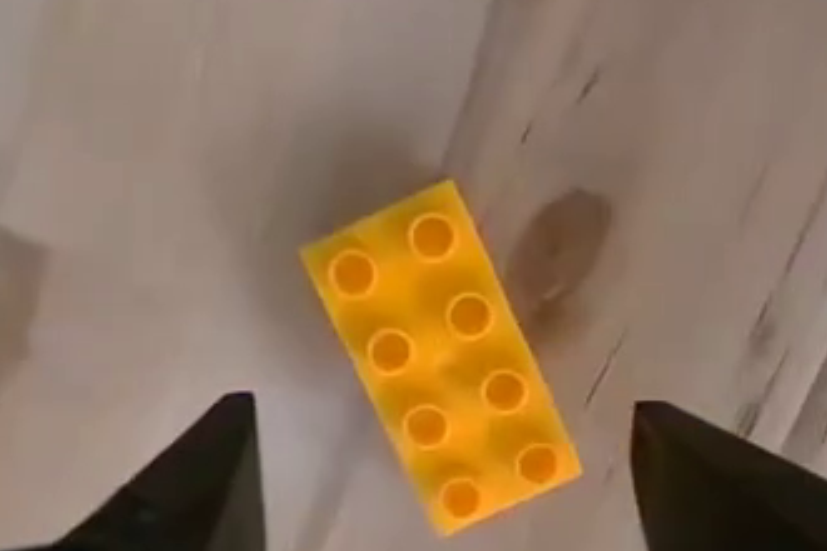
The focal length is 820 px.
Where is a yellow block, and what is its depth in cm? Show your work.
Location: (444, 354)
Edges: (375, 213), (508, 507)
Size in the image = √((508 - 375)² + (507 - 213)²) = 323 px
True size ≈ 6.3 cm
Distance = focal length · true size / size in the image = 820 · 6.3 / 323 = 16.0 cm
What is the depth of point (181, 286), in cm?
17.0
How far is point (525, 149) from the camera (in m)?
0.17
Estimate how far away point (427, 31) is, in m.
0.16
